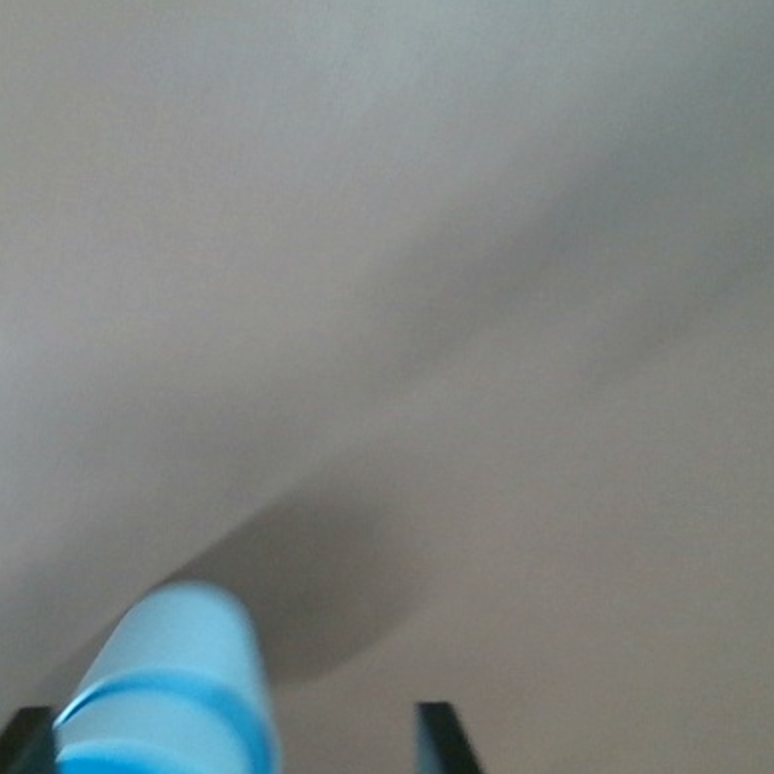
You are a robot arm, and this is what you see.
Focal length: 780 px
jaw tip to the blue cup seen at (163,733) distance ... 3.1 centimetres.
